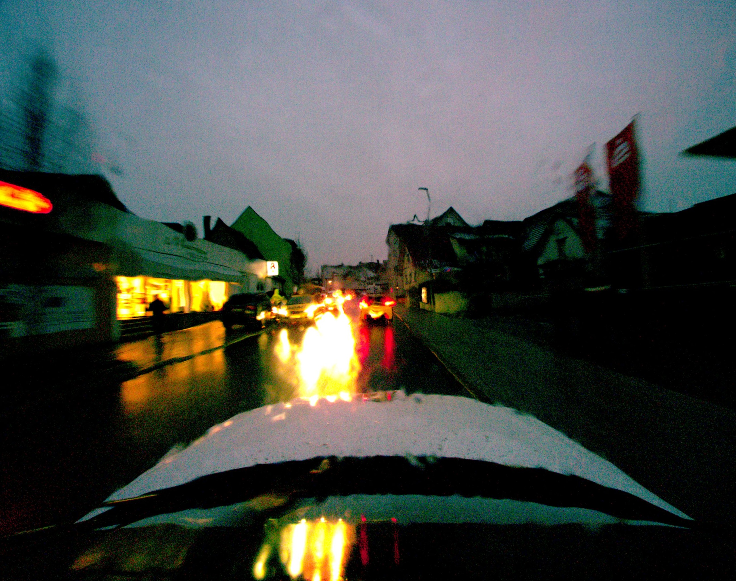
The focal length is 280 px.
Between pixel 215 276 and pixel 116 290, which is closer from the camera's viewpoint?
pixel 116 290

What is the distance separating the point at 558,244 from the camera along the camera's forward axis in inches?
874

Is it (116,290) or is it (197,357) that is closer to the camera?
(197,357)

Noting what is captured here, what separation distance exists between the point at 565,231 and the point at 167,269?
1022 inches

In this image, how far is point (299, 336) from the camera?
46.1 ft

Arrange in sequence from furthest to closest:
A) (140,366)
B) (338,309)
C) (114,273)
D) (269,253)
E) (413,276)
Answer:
(269,253), (413,276), (338,309), (114,273), (140,366)

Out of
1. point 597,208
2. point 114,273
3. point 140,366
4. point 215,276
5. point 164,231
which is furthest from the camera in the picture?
point 215,276

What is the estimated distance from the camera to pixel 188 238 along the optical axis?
14.8 m

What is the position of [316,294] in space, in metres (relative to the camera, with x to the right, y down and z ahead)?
(-3.28, 0.33, 15.88)

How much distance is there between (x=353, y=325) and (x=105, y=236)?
9.92m

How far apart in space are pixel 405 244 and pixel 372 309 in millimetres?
23032

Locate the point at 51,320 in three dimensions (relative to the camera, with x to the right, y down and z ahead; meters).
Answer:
(-9.82, 0.94, 8.41)

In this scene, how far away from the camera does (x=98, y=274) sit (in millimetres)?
9888

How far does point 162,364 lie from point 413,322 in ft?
30.5

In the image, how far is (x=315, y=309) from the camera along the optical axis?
14.8m

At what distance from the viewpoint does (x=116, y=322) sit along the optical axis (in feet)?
34.5

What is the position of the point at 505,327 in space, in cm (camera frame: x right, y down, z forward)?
(457, 131, 954)

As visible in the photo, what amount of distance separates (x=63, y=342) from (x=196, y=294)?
335 inches

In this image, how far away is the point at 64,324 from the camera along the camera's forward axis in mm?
8780

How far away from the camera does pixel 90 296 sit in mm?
9594

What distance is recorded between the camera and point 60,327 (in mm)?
8657

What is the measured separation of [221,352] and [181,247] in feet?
20.7

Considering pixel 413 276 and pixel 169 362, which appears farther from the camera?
pixel 413 276
